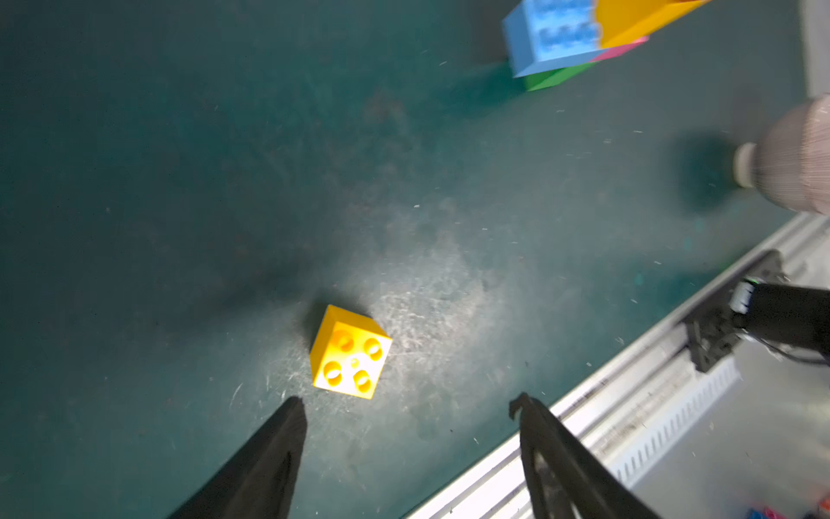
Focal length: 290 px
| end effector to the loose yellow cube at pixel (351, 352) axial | 4.5 cm |
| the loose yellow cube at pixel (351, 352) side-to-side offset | 3.0 cm to the left |
